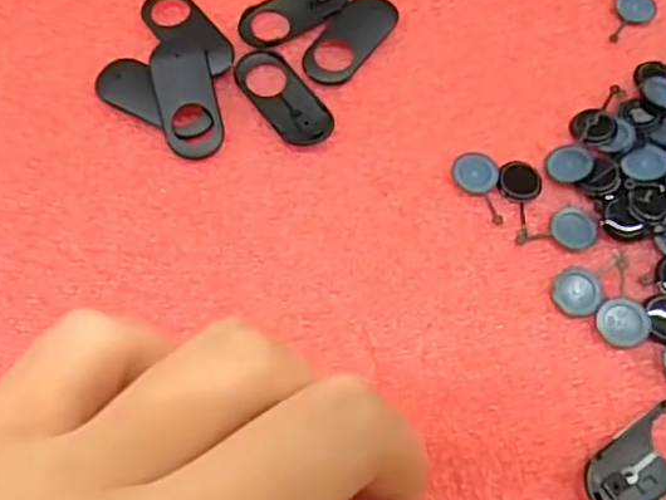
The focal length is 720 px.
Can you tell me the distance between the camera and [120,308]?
6.17 inches

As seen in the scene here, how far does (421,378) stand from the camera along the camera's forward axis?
0.153 m

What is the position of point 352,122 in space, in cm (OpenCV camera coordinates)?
(0.5, -3.2, 17.8)

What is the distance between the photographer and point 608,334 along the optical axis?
15.8 centimetres

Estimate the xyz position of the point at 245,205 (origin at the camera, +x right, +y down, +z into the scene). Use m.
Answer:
(-0.020, -0.010, 0.168)

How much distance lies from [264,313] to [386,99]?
0.210 ft

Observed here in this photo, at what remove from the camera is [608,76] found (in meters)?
0.186

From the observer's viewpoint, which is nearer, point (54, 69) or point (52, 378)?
point (52, 378)

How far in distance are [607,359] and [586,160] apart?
0.156 ft

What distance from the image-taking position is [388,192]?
171 millimetres

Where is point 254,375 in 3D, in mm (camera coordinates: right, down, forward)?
(-11, 18, 105)

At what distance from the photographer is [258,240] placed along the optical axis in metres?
0.164

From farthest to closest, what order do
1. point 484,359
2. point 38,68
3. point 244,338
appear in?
point 38,68 → point 484,359 → point 244,338

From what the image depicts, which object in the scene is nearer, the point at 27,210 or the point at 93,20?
the point at 27,210

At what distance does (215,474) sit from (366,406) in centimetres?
2.3

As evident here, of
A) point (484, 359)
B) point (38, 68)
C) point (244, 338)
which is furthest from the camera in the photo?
point (38, 68)

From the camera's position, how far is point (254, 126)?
0.578 feet

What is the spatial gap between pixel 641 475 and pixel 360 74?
0.368ft

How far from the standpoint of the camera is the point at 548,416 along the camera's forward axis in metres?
0.151

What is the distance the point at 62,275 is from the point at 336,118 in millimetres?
75

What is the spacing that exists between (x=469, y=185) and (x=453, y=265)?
0.068 feet

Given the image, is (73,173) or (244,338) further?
(73,173)

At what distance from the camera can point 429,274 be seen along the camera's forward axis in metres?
0.163
